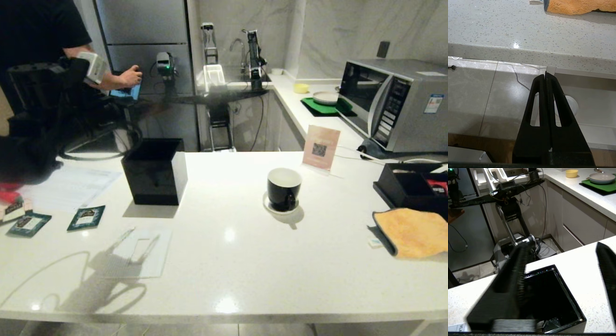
Input: depth from camera for the spot at pixel column 588, row 256
Output: About 531 mm.
Input: Compare the spot at pixel column 590, row 295 with the spot at pixel column 577, row 251: which one is closer to the camera?
Output: The spot at pixel column 590, row 295 is closer.
Input: How far off is the spot at pixel column 481, row 234 from whoever took this picture?
Output: I'd estimate 1761 mm.
Input: distance camera the spot at pixel column 539, row 255
Output: About 1482 mm.
Input: Please estimate how far the spot at pixel column 577, row 251 lies from the spot at pixel column 588, row 256.
Output: It comes to 49 mm.
Input: please estimate depth for the spot at pixel column 558, row 231
Output: Close to 1665 mm.
Input: What's the depth of the spot at pixel column 580, row 319 in this frame?
Output: I'd estimate 227 mm.
Input: Please determine how far apart the spot at pixel column 580, row 319 and the spot at pixel column 539, row 255 are.
Output: Somewhere around 1258 mm.
